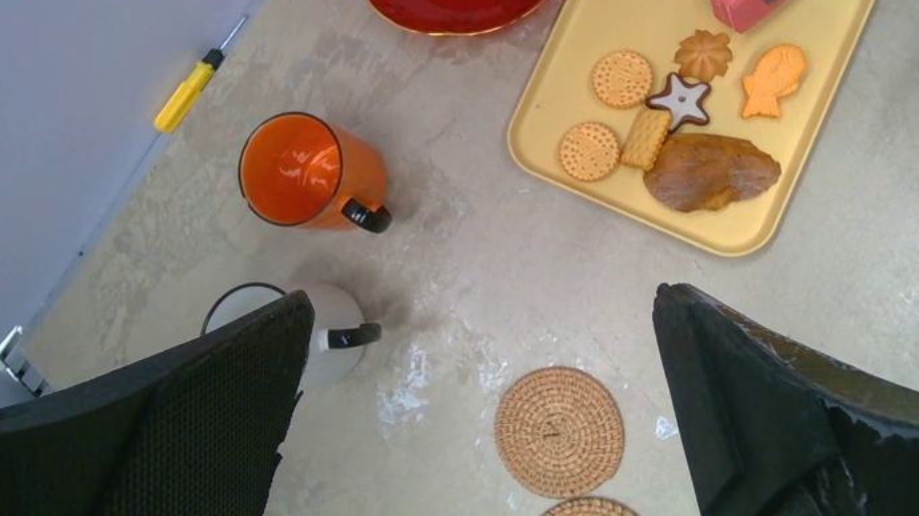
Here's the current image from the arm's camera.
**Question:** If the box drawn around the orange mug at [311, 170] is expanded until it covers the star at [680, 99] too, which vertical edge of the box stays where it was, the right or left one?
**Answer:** Left

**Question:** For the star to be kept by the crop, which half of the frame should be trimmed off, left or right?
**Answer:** Left

